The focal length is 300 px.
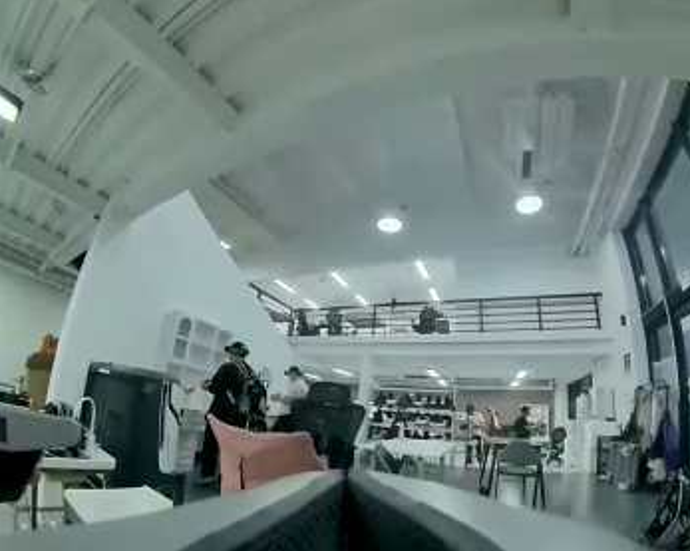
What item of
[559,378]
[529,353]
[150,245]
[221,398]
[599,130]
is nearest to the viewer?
[221,398]

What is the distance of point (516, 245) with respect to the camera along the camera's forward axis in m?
6.506

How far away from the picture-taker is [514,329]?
18.315ft

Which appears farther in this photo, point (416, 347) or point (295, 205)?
point (295, 205)

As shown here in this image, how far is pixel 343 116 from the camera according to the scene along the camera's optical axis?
4.693 feet

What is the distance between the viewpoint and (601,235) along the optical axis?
4895 mm

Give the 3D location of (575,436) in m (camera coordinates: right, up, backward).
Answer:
(4.717, -3.082, -4.582)

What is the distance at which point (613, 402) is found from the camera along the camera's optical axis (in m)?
4.014

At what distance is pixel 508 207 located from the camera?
19.840ft

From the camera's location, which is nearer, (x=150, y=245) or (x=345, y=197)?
(x=150, y=245)

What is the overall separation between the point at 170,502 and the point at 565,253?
7611 millimetres

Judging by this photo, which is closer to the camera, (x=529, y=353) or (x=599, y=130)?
(x=599, y=130)

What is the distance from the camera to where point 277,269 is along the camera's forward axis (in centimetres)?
834.8

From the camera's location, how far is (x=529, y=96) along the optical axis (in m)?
3.632

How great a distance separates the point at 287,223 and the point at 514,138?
5.567m

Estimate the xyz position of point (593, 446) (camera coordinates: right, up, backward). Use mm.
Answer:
(4537, -2903, -3892)

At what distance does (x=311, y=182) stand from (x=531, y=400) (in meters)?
6.875

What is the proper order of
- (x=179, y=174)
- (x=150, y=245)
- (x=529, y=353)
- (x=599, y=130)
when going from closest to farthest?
(x=179, y=174) → (x=150, y=245) → (x=599, y=130) → (x=529, y=353)

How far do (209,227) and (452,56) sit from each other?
3.922 meters

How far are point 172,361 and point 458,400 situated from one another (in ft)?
18.639

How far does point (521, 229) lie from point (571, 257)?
126.2 cm

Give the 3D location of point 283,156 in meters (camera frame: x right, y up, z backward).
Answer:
(-1.244, 2.458, -6.010)

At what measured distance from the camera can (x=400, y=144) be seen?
541.2cm
